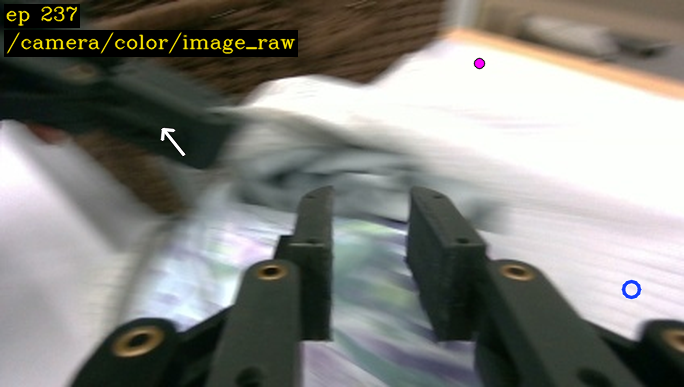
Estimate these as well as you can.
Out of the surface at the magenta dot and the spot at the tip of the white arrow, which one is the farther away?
The surface at the magenta dot is further.
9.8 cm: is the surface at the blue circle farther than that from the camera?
yes
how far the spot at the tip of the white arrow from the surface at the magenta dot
About 34.9 cm.
